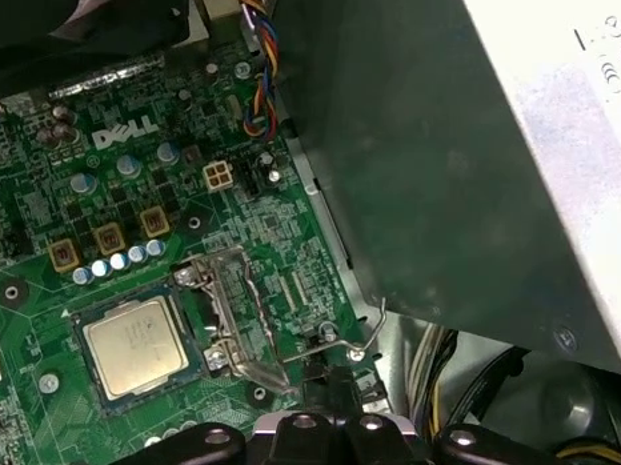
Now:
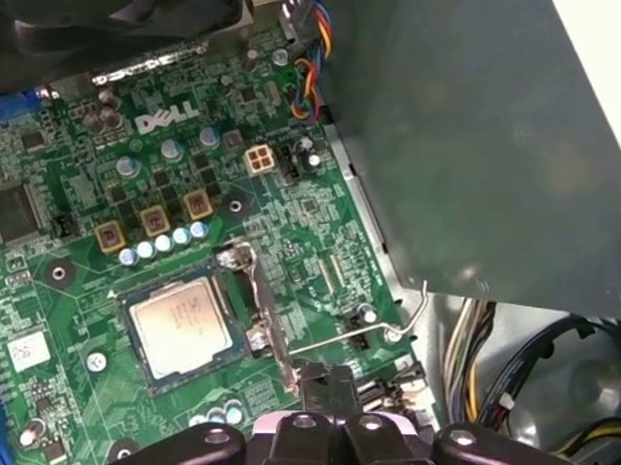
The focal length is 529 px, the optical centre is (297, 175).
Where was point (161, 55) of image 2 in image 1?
[120, 68]
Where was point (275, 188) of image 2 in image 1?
[235, 204]
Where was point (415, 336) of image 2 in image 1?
[379, 354]
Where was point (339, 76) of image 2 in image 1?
[298, 90]
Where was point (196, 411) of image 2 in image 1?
[152, 432]
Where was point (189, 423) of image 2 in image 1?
[145, 444]
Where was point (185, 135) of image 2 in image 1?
[144, 150]
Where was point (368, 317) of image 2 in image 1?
[329, 336]
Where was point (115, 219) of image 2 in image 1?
[69, 236]
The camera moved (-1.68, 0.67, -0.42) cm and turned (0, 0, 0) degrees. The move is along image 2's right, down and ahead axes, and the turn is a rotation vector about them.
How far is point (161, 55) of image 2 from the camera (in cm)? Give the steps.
Match in image 1: (120, 68)
Lens distortion: small
Without the rotation = (120, 68) rotated by (0, 0, 0) degrees = (120, 68)
Disparity in x = 120 - 161 = -41 px
Pixels from centre = 120 - 297 = -177 px
Depth = (focal length * move right - pixels from centre * move ahead) / disparity = (529 * (-1.68) - (-177) * (-0.42)) / (-41) = (-888.72 - 74.34) / (-41) = -963.06 / (-41) = 23.5 cm
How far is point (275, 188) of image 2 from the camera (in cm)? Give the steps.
Match in image 1: (235, 204)
Lens distortion: small
Without the rotation = (235, 204) rotated by (0, 0, 0) degrees = (235, 204)
Disparity in x = 235 - 275 = -40 px
Pixels from centre = 235 - 297 = -62 px
Depth = (focal length * move right - pixels from centre * move ahead) / disparity = (529 * (-1.68) - (-62) * (-0.42)) / (-40) = (-888.72 - 26.04) / (-40) = -914.76 / (-40) = 22.9 cm
